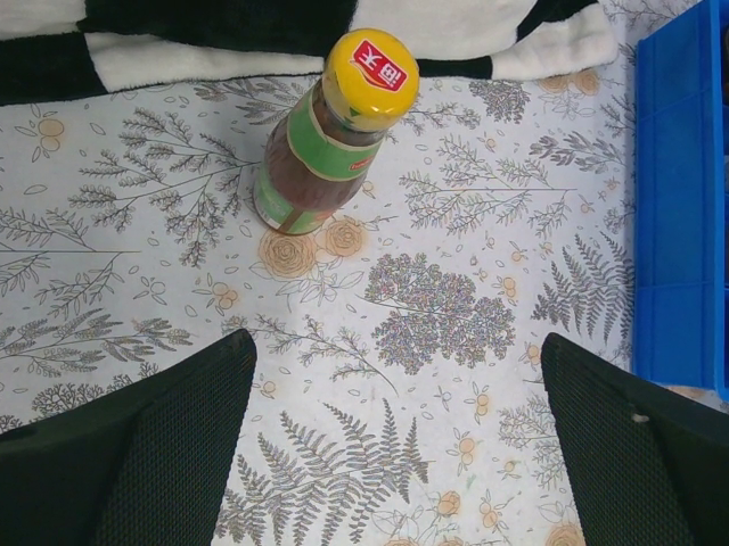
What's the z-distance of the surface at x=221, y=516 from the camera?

31.3 cm

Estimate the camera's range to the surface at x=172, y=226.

32.3 cm

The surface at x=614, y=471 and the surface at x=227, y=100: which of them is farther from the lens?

the surface at x=227, y=100

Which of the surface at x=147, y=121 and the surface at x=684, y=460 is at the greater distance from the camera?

the surface at x=147, y=121

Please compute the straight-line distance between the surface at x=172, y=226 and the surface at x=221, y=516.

18.6 cm

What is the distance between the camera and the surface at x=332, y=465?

33.6 cm

